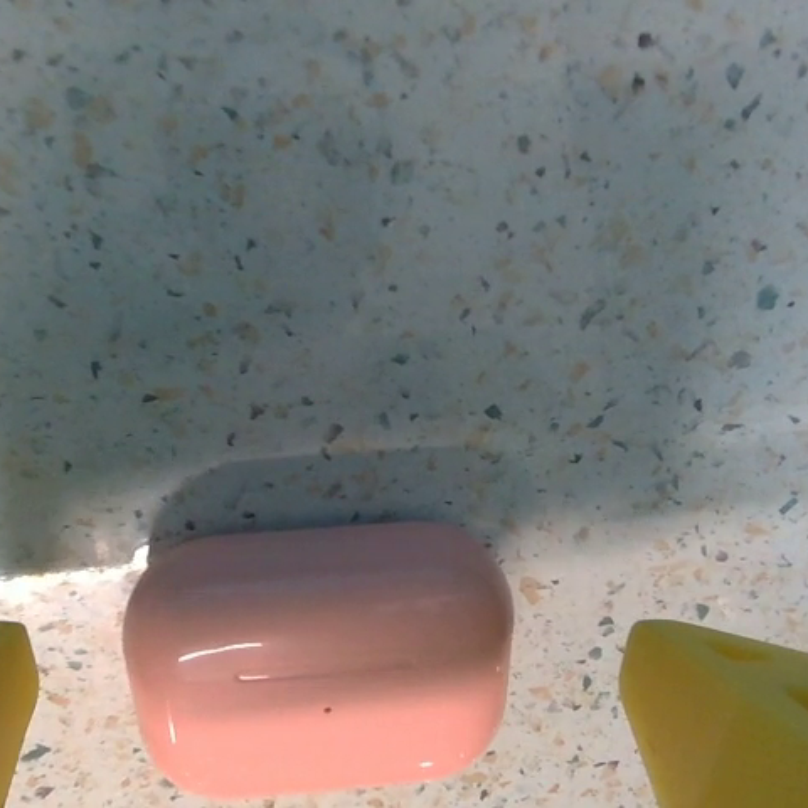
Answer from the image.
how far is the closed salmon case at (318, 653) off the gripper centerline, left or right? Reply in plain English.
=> Around 0.1 cm left.
